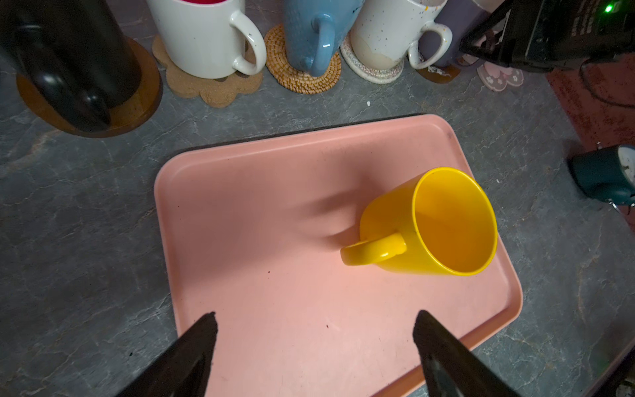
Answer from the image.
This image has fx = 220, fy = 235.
Which one is deeper in the image, pixel column 64, row 228 or the brown disc seen at column 438, row 72?
brown disc seen at column 438, row 72

Going by depth from the camera, is pixel column 451, row 347 the nearer one relative to pixel column 69, row 23?
Yes.

What's the range from the camera to pixel column 202, row 332? Report lengths in centimeters. Leave out the unit.
8.4

What depth does the camera see pixel column 366, row 369 at? Report lengths in centimeters. Leave out the unit.
22.2

